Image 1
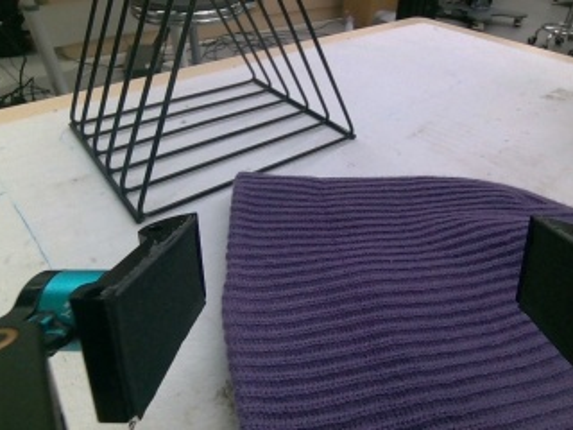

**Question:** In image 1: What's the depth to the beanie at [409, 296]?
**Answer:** 19.3 cm

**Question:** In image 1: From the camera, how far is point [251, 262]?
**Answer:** 21.3 cm

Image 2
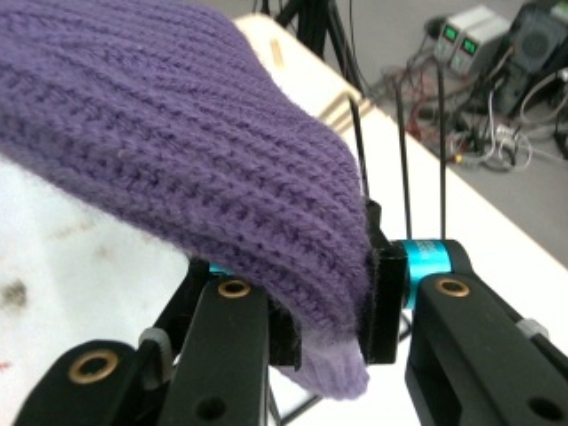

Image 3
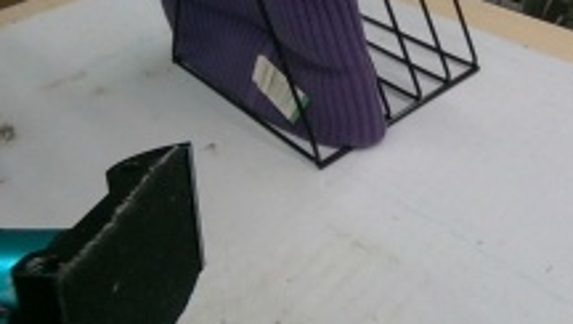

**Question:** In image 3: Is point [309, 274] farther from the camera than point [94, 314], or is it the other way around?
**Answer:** Point [309, 274]

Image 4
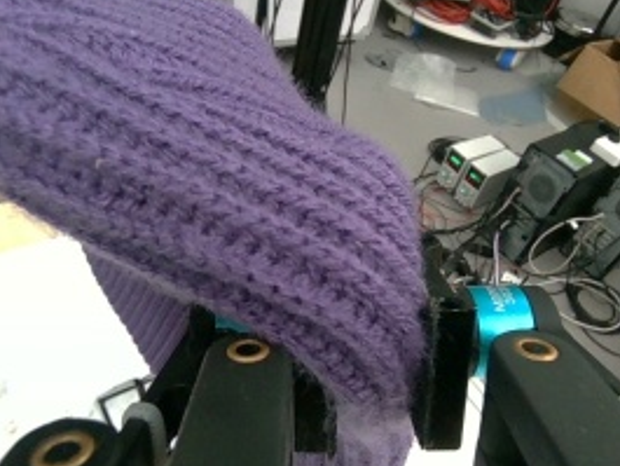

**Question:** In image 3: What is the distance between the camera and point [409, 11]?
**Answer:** 51.1 cm

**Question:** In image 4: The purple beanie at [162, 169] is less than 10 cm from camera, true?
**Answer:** Yes

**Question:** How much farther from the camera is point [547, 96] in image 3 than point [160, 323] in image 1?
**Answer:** 31.2 cm

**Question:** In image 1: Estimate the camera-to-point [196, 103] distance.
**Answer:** 39.8 cm

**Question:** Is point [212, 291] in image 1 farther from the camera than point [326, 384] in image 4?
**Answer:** Yes

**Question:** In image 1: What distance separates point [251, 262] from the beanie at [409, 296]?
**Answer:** 8.5 cm

